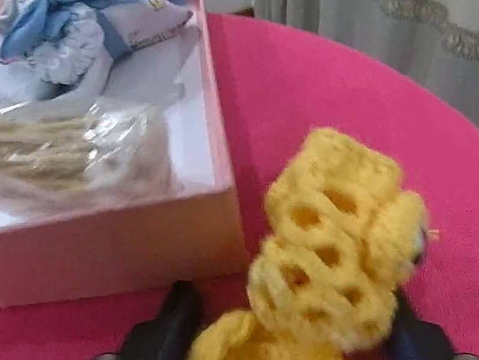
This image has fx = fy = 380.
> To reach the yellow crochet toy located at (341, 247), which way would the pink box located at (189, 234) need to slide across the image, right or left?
right
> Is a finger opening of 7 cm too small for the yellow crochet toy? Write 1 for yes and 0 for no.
0
